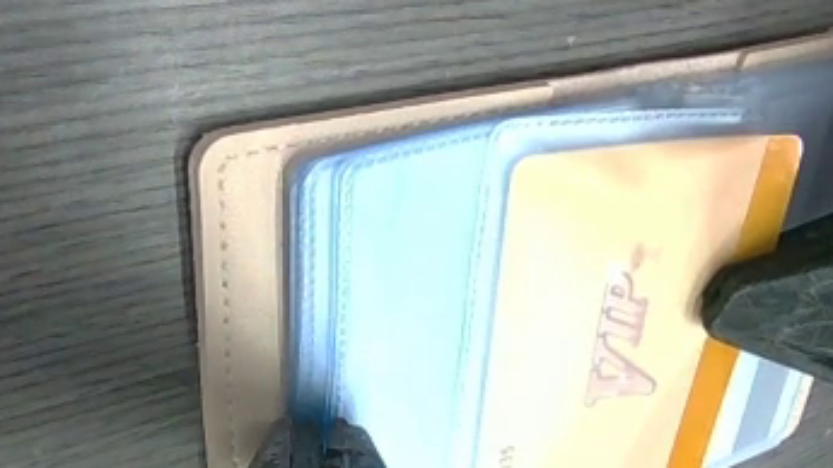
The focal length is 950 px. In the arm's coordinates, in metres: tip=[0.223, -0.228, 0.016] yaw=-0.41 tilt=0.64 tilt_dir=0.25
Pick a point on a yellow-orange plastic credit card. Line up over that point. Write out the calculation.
Yellow-orange plastic credit card: pixel (602, 343)
Where the gripper would land: (297, 420)
Error right in the picture ≈ 0.056 m
Error up in the picture ≈ 0.004 m
Picture right, in the arm's axes = (cos(yaw), sin(yaw)) = (cos(-0.41), sin(-0.41)) = (0.917, -0.399)
Picture up, in the arm's axes = (-sin(yaw), cos(yaw)) = (0.399, 0.917)
Move = error right × picture right + error up × picture up = 0.056 × (0.917, -0.399) + 0.004 × (0.399, 0.917) = (0.053, -0.019) m
Target = tip + move = (0.223, -0.228) + (0.053, -0.019) = (0.276, -0.247) m
Length of the move = √(0.053² + (-0.019)²) = 0.056 m
Lined up to begin with (within 0.02 m)? 0.056 ≥ 0.02, so no
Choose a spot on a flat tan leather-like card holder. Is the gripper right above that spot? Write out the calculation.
Flat tan leather-like card holder: pixel (228, 295)
Where the gripper would land: (297, 420)
Error right in the picture ≈ -0.012 m
Error up in the picture ≈ 0.028 m
Picture right, in the arm's axes = (cos(yaw), sin(yaw)) = (cos(-0.41), sin(-0.41)) = (0.917, -0.399)
Picture up, in the arm's axes = (-sin(yaw), cos(yaw)) = (0.399, 0.917)
Move = error right × picture right + error up × picture up = -0.012 × (0.917, -0.399) + 0.028 × (0.399, 0.917) = (0.000, 0.030) m
Target = tip + move = (0.223, -0.228) + (0.000, 0.030) = (0.223, -0.198) m
Length of the move = √(0.000² + 0.030²) = 0.030 m
Lined up (within 0.02 m)? 0.030 ≥ 0.02, so no
